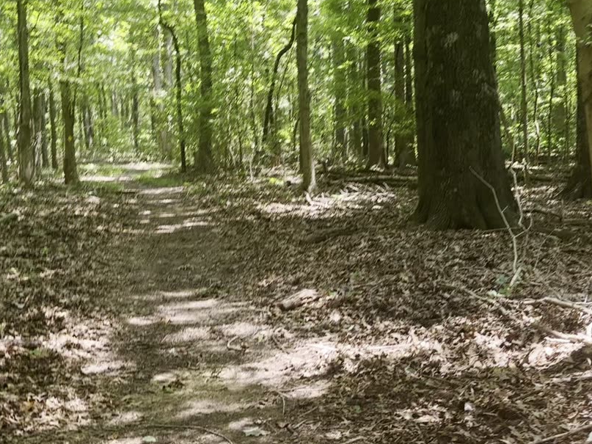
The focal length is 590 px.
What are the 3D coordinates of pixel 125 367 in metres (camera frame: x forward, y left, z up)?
(5.85, 1.70, -1.45)

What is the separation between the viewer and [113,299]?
314 inches

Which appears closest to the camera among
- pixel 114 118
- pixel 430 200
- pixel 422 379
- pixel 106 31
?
pixel 422 379

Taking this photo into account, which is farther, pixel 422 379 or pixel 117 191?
pixel 117 191

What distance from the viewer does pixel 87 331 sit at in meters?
6.67

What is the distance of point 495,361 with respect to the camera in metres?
5.08

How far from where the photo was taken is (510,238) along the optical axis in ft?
26.5

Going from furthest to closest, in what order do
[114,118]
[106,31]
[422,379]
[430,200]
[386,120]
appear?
[114,118] > [106,31] > [386,120] > [430,200] > [422,379]

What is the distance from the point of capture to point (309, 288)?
800 centimetres

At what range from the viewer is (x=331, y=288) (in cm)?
766

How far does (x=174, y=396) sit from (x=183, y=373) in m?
0.51

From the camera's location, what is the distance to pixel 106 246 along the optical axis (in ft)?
35.9

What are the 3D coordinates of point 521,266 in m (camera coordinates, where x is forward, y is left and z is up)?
(6.82, -2.49, -0.50)

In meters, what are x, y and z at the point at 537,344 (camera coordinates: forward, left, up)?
(5.24, -2.05, -1.04)

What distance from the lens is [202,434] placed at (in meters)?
4.60

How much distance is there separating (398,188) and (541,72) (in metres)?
12.0

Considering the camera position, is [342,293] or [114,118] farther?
[114,118]

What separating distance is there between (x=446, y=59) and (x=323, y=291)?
3.85m

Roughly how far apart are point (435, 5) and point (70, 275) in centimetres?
670

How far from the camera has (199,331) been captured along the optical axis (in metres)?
6.92

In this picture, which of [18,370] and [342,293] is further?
[342,293]

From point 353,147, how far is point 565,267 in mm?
18827

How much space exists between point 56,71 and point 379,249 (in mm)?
14964
